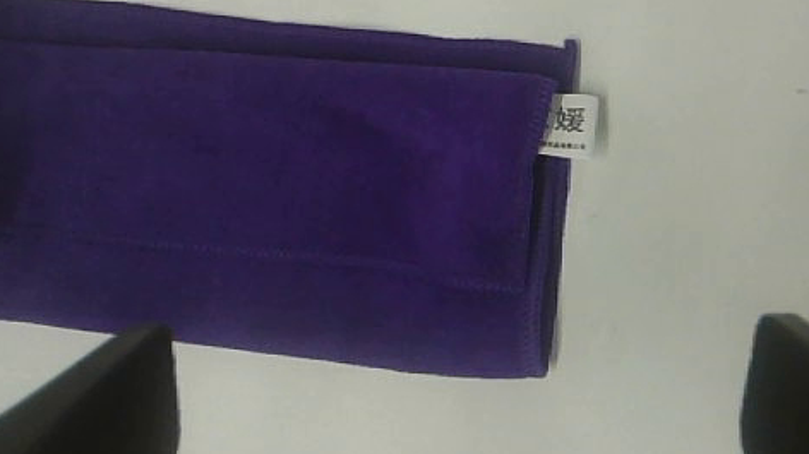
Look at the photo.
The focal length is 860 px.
| the towel at (251, 191) lateral offset from jaws | left: 74 mm |
| the towel at (251, 191) camera depth | 326 mm |
